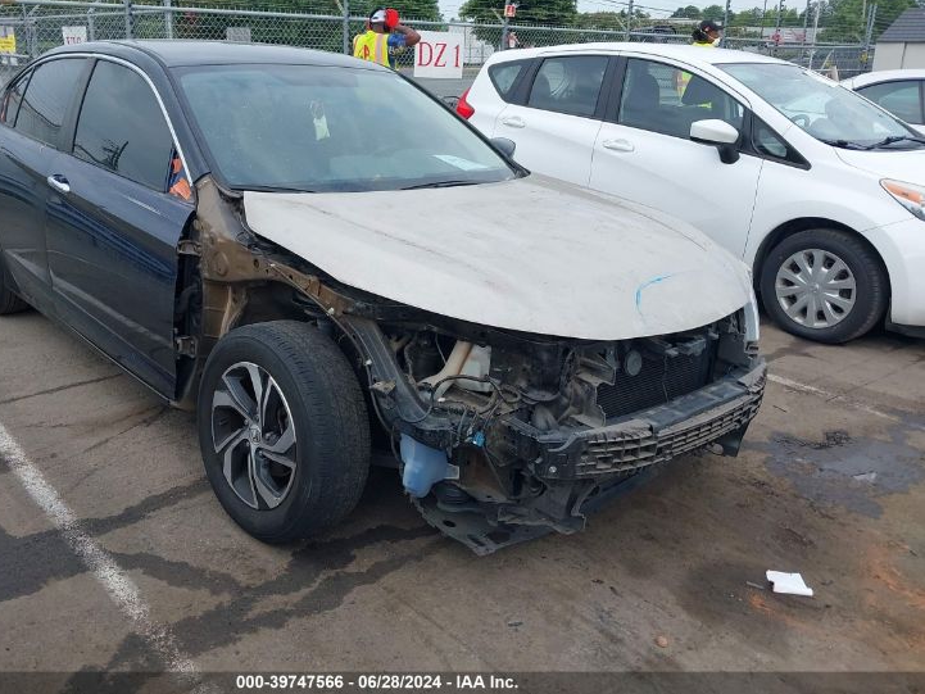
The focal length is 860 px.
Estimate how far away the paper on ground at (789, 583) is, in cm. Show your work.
Edge pixels: (766, 571), (812, 596)
True size ≈ 18.2 cm
Size in the image = √((812 − 766)² + (596 − 571)²) = 52 px
Depth = focal length × true size ÷ size in the image = 860 × 18.2 ÷ 52 = 301.0 cm
